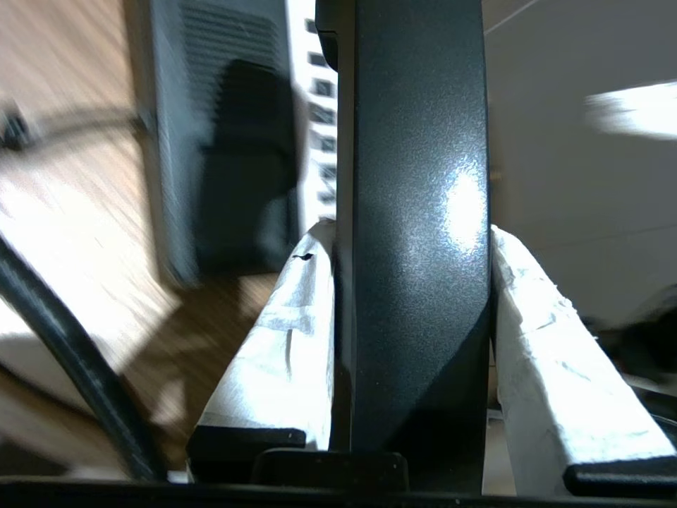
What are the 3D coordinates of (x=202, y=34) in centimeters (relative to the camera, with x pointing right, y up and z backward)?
(-6.4, 10.4, -22.2)

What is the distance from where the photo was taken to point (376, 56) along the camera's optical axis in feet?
0.303

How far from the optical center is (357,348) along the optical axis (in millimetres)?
87

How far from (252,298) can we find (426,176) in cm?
19.1

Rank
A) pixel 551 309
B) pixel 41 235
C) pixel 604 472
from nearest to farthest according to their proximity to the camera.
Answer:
pixel 604 472, pixel 551 309, pixel 41 235

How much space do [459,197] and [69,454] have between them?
200 millimetres

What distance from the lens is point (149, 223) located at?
0.790ft

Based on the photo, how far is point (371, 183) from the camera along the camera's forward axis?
0.089 m

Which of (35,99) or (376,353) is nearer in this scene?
(376,353)

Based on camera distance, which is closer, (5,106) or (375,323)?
(375,323)

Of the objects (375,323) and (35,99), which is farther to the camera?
(35,99)

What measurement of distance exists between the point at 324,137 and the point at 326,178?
0.078 ft

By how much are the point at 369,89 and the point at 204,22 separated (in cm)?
16.8

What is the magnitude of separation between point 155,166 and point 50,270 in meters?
0.066

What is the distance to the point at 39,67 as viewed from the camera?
229mm

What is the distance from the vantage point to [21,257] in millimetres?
209

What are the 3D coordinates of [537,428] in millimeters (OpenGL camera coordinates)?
(29, -26, -65)

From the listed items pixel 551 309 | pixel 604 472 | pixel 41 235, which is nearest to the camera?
pixel 604 472

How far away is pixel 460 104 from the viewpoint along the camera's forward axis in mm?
92

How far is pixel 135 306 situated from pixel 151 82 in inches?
4.18

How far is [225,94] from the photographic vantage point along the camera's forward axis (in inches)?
9.01

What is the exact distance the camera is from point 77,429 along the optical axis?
0.659 feet

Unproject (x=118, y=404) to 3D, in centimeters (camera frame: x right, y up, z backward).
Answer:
(-9.6, -6.6, -20.5)
